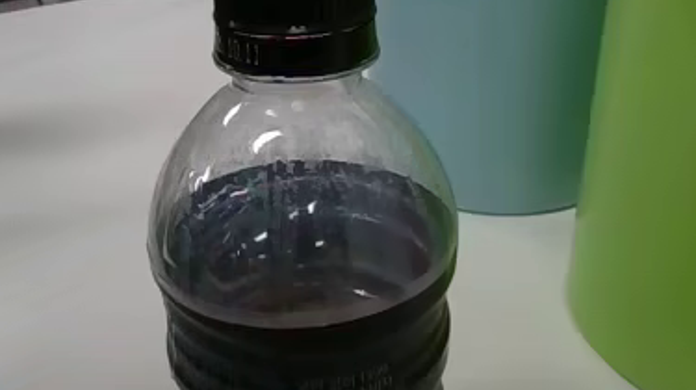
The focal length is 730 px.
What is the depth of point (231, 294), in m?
0.139
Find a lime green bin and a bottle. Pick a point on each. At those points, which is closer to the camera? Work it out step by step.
Lime green bin: at (670, 253), depth ~ 25.7 cm
Bottle: at (303, 260), depth ~ 13.7 cm
Comparison: 13.7 < 25.7
Closer: bottle
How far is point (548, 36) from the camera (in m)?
0.344
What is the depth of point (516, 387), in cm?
28.9
